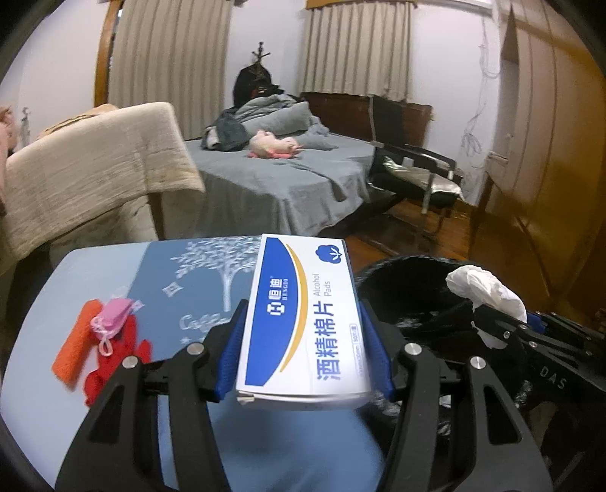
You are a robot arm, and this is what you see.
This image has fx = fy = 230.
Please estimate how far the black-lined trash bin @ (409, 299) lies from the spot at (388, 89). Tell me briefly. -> Best guess: 263.9cm.
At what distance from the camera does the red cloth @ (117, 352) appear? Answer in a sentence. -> It's roughly 18.7cm from the lens.
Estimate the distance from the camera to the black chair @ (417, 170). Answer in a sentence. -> The camera is 127.2cm from the black chair @ (417, 170).
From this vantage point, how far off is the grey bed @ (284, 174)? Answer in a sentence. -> I'd estimate 97.1cm.
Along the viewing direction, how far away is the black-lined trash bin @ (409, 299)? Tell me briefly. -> 42.2cm.
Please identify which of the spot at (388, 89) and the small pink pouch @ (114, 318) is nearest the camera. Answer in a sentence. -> The small pink pouch @ (114, 318) is closer to the camera.
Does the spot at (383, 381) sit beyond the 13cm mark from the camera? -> No
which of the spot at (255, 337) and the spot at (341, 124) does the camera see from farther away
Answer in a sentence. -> The spot at (341, 124) is further away.
